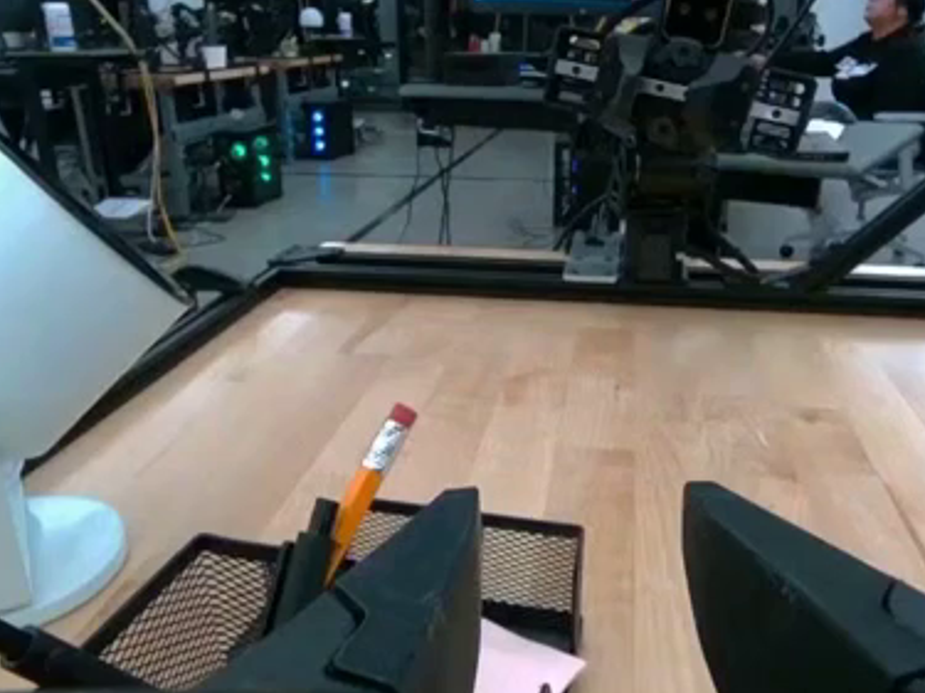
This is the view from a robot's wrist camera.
(1) What's the horizontal offset of the orange pencil from the tool tip in this view? Use metres.
Solution: left by 0.040
(2) how far ahead of the gripper tips is the orange pencil along its axis
Use metres. Leave out the unit.
Solution: 0.100
